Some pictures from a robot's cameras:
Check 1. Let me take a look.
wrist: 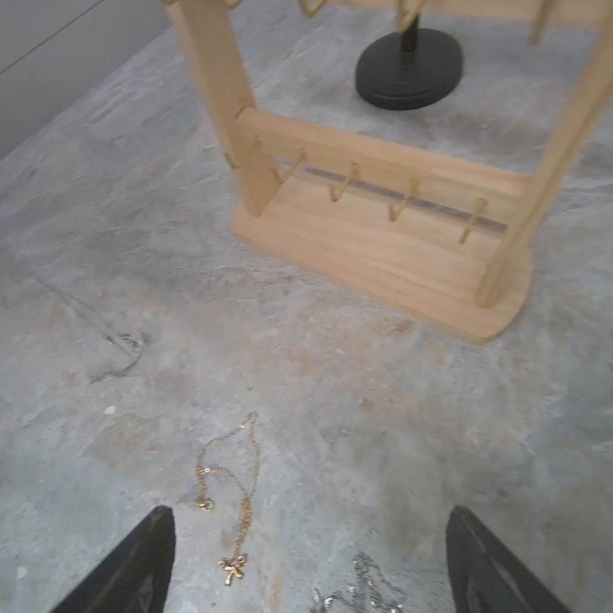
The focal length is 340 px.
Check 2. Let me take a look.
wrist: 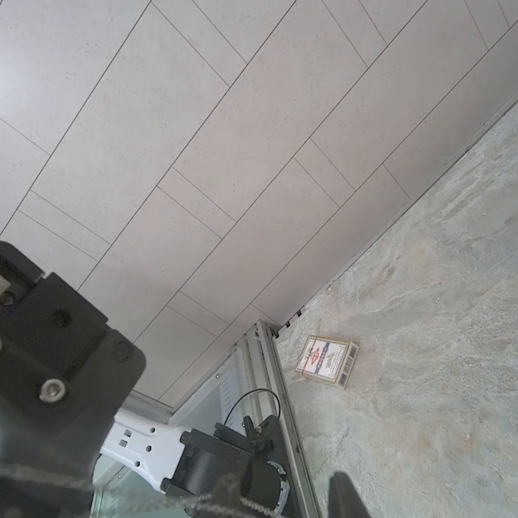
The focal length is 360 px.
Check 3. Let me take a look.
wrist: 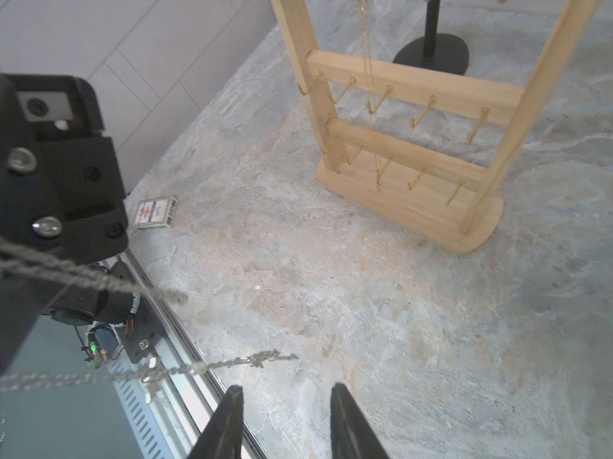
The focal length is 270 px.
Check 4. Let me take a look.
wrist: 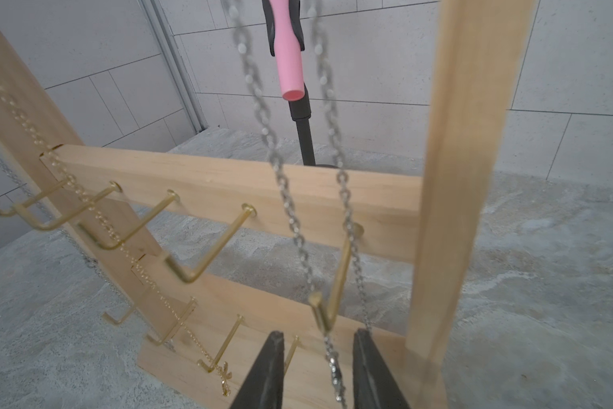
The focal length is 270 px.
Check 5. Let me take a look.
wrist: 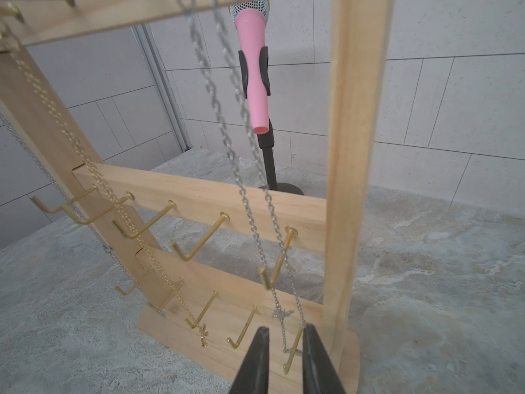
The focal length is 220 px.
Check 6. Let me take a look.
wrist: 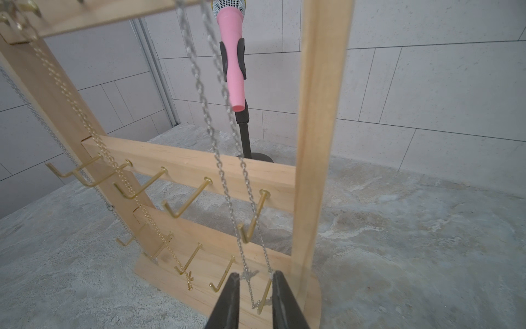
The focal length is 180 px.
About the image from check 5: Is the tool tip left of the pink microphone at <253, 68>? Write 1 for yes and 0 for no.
0
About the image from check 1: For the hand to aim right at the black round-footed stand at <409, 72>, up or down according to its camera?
up
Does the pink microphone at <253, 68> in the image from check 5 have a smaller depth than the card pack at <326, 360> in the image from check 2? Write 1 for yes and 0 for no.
1
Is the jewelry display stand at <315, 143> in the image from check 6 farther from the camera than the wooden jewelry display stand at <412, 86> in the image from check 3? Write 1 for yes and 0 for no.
0
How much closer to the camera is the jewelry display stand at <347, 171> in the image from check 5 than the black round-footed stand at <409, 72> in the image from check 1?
30.6 cm
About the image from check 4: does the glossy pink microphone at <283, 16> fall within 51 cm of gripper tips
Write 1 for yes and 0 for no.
1
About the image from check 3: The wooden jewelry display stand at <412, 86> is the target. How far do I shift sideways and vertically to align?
right by 10.8 cm and up by 9.5 cm
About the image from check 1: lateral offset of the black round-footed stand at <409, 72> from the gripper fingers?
right by 10.8 cm
